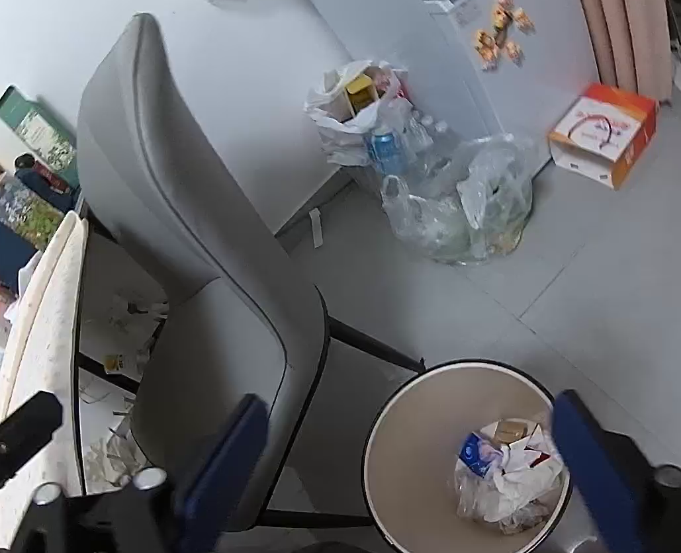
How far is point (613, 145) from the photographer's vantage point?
77.4 centimetres

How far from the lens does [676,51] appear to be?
0.84 metres

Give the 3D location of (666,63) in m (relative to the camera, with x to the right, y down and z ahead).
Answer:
(0.825, -0.582, 0.699)

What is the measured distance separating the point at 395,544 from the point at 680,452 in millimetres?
585

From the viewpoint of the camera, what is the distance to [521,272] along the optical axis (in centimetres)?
89.4

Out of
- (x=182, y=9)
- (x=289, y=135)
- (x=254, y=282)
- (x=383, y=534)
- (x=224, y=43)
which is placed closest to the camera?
(x=383, y=534)

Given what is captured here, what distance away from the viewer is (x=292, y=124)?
3.941ft

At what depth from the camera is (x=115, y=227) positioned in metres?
0.72

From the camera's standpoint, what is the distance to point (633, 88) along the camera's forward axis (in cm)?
81.9

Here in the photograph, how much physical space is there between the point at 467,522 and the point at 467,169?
31.16 inches

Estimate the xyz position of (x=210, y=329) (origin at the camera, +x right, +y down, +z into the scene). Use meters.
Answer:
(-0.241, 0.094, 0.721)

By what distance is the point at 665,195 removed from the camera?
0.74 metres

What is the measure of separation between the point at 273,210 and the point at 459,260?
2.147 feet

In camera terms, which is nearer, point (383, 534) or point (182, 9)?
point (383, 534)

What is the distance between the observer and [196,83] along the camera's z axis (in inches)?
39.28

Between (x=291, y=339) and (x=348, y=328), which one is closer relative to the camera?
(x=291, y=339)

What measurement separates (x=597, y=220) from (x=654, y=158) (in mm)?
269

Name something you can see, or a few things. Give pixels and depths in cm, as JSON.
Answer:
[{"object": "waste bin", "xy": [402, 440], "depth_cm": 48.8}, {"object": "orange-and-white box", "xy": [603, 132], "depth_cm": 80.3}]
